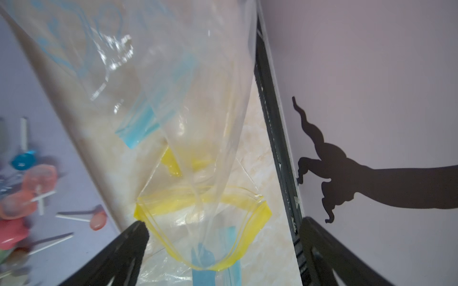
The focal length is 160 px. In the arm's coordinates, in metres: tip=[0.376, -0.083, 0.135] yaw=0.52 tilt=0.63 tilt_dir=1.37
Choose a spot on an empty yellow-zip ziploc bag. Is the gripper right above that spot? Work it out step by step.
Empty yellow-zip ziploc bag: at (260, 213)
Where the gripper would land: (182, 179)
Offset right in the image ≈ 0.133 m
Offset up in the image ≈ -0.068 m
Image right, in the arm's axes = (cos(yaw), sin(yaw)) = (cos(0.52), sin(0.52)) = (0.868, 0.497)
Image up, in the arm's axes = (-sin(yaw), cos(yaw)) = (-0.497, 0.868)
Move = offset right × image right + offset up × image up = 0.133 × (0.868, 0.497) + (-0.068) × (-0.497, 0.868) = (0.149, 0.007) m
Target = tip + move = (0.376, -0.083) + (0.149, 0.007) = (0.525, -0.076) m
Length of the move = √(0.149² + 0.007²) = 0.149 m
Lined up (within 0.02 m)? 0.149 ≥ 0.02, so no
